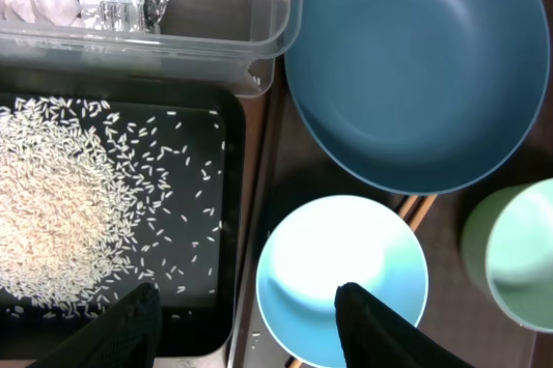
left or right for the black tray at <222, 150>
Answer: Left
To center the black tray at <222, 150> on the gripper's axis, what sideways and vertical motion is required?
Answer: Left 0.7 in, down 0.9 in
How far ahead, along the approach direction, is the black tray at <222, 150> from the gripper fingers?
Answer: About 7.1 in
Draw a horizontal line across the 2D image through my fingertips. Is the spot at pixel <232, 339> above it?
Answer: No
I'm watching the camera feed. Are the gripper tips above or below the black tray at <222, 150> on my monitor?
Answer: Below
